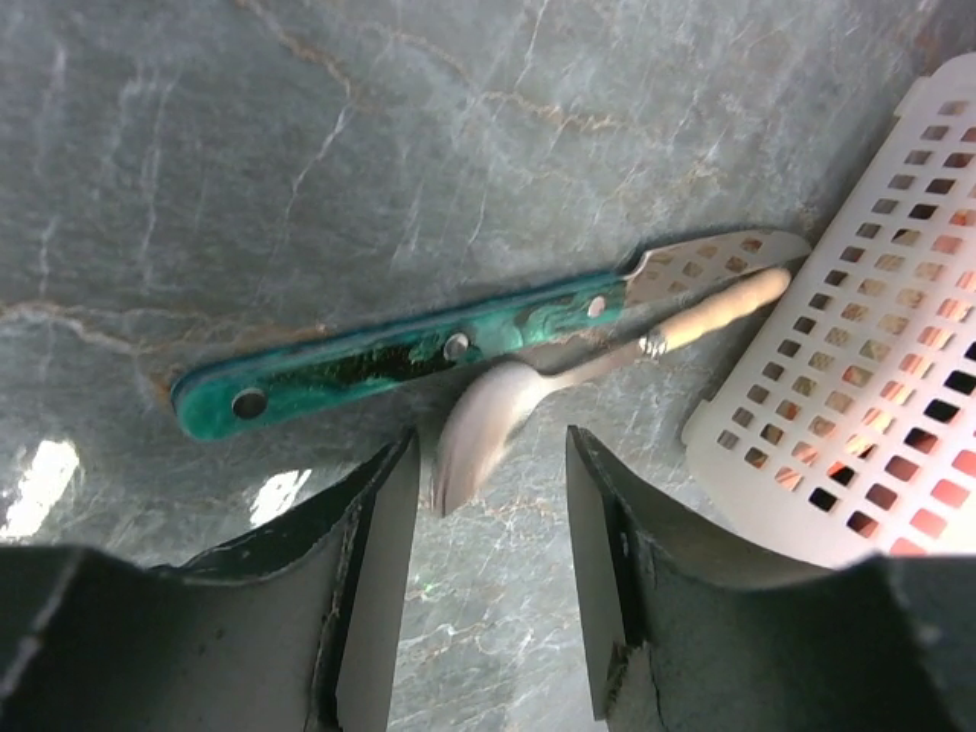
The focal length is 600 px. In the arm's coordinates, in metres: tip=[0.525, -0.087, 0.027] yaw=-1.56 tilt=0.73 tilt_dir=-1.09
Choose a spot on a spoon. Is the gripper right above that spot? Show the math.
Spoon: at (487, 436)
Spot straight below the gripper: (482, 436)
Error right in the picture ≈ 0.001 m
Error up in the picture ≈ -0.001 m
Picture right, in the arm's axes = (cos(yaw), sin(yaw)) = (cos(-1.56), sin(-1.56)) = (0.011, -1.000)
Picture up, in the arm's axes = (-sin(yaw), cos(yaw)) = (1.000, 0.011)
Move = error right × picture right + error up × picture up = 0.001 × (0.011, -1.000) + (-0.001) × (1.000, 0.011) = (-0.001, -0.001) m
Target = tip + move = (0.525, -0.087) + (-0.001, -0.001) = (0.524, -0.088) m
Length of the move = √((-0.001)² + (-0.001)²) = 0.001 m
Lined up (within 0.02 m)? 0.001 < 0.02, so yes
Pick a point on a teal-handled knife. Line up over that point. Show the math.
Teal-handled knife: at (397, 354)
Spot straight below the gripper: (482, 436)
Error right in the picture ≈ -0.019 m
Error up in the picture ≈ 0.028 m
Picture right, in the arm's axes = (cos(yaw), sin(yaw)) = (cos(-1.56), sin(-1.56)) = (0.011, -1.000)
Picture up, in the arm's axes = (-sin(yaw), cos(yaw)) = (1.000, 0.011)
Move = error right × picture right + error up × picture up = -0.019 × (0.011, -1.000) + 0.028 × (1.000, 0.011) = (0.028, 0.019) m
Target = tip + move = (0.525, -0.087) + (0.028, 0.019) = (0.553, -0.068) m
Length of the move = √(0.028² + 0.019²) = 0.034 m
Lined up before moving (within 0.02 m)? 0.034 ≥ 0.02, so no
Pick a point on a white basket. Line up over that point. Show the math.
White basket: at (854, 366)
Spot straight below the gripper: (482, 436)
Error right in the picture ≈ 0.131 m
Error up in the picture ≈ -0.014 m (measured in the arm's xy plane; from this camera angle, the point appears above the landing spot)
Picture right, in the arm's axes = (cos(yaw), sin(yaw)) = (cos(-1.56), sin(-1.56)) = (0.011, -1.000)
Picture up, in the arm's axes = (-sin(yaw), cos(yaw)) = (1.000, 0.011)
Move = error right × picture right + error up × picture up = 0.131 × (0.011, -1.000) + (-0.014) × (1.000, 0.011) = (-0.013, -0.131) m
Target = tip + move = (0.525, -0.087) + (-0.013, -0.131) = (0.512, -0.218) m
Length of the move = √((-0.013)² + (-0.131)²) = 0.132 m
Lined up before moving (within 0.02 m)? 0.132 ≥ 0.02, so no
